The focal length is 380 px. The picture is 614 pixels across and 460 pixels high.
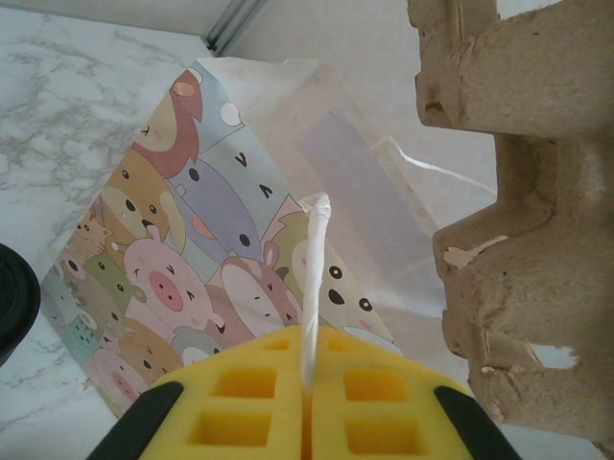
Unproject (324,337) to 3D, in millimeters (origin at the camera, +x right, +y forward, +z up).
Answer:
(4, 83, -24)

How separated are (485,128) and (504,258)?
4.4 cm

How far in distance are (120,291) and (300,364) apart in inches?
7.78

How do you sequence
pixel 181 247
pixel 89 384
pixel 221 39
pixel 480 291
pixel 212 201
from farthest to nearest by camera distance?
pixel 221 39, pixel 89 384, pixel 181 247, pixel 212 201, pixel 480 291

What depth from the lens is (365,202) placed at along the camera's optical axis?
0.786 feet

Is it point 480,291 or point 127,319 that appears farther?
point 127,319

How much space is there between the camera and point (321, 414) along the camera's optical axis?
0.187 ft

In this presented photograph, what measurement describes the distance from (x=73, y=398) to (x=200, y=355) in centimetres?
15.0

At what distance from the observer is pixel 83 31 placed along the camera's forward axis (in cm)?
47.0

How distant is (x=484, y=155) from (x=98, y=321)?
1.733 ft

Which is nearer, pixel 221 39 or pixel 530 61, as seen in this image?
pixel 530 61

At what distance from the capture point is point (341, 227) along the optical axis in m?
0.246

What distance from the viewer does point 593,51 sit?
89 millimetres

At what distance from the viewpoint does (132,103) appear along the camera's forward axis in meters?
0.471

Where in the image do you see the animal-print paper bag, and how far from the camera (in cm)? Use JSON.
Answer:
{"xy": [206, 259], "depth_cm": 18.1}

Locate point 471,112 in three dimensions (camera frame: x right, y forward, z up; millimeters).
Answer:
(49, 111, 34)

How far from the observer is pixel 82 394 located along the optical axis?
0.293 m

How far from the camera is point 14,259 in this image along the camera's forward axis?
9.45 inches

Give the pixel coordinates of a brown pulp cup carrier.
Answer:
(507, 240)
